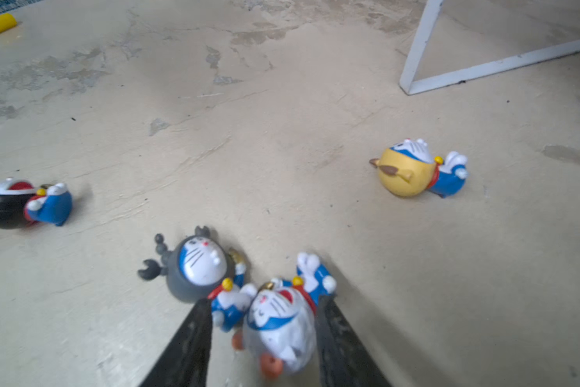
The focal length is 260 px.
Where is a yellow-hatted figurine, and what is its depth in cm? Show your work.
Pixel: (410, 171)
Endpoints: (418, 193), (419, 138)
Span in the image = sqrt((419 - 418)**2 + (193 - 138)**2) = 55 px
Real span ~ 2.8 cm
Distance from the camera = focal length * real span / span in the image = 260 * 2.8 / 55 = 13.2 cm
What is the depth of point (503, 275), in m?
0.128
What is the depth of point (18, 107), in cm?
24.5
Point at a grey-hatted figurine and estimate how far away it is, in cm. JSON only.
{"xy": [196, 266], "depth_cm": 11.7}
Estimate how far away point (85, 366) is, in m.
0.122
